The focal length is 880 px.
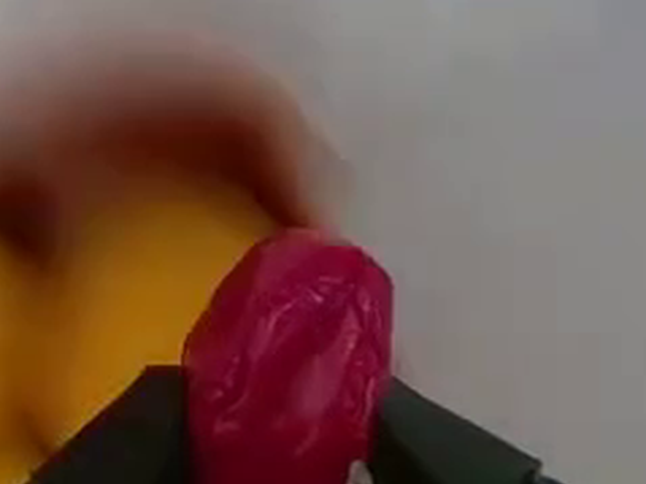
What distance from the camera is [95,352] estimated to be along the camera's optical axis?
0.163 m

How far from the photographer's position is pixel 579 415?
0.255 m

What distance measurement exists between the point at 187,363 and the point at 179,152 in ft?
0.371

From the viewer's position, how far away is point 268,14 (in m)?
0.196

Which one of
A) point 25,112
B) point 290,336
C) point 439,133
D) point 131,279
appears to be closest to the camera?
point 290,336

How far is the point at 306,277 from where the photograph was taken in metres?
0.090

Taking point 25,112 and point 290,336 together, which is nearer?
point 290,336

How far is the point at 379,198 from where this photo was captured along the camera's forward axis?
0.715 ft

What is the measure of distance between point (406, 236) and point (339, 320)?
137mm

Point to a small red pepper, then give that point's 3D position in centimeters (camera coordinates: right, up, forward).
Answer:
[285,406], at (-0.4, -1.6, 8.7)

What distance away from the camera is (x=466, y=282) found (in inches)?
9.12

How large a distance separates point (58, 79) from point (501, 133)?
10.5cm

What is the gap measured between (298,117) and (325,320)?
12.4 cm

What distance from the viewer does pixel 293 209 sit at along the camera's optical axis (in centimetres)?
21.4

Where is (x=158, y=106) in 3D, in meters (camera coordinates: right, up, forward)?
(-0.038, 0.031, 0.197)

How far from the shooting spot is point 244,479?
87 millimetres

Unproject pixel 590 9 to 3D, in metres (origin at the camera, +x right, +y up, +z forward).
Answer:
(0.060, 0.053, 0.214)

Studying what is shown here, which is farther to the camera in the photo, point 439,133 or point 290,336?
point 439,133
